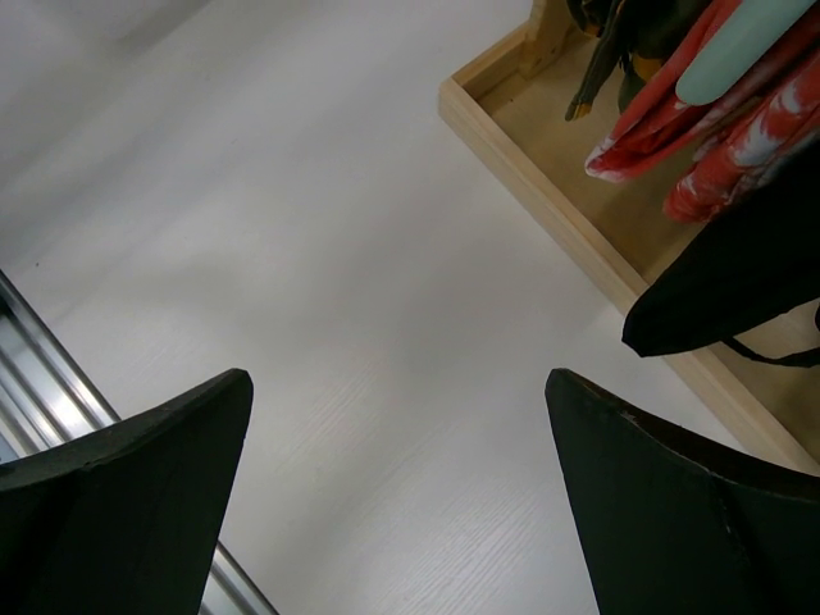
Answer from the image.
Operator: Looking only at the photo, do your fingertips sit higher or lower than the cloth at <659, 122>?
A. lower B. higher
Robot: A.
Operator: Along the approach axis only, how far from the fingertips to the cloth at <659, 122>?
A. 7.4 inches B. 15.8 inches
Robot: A.
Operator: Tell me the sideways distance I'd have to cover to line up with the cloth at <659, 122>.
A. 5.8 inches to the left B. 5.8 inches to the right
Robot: B.
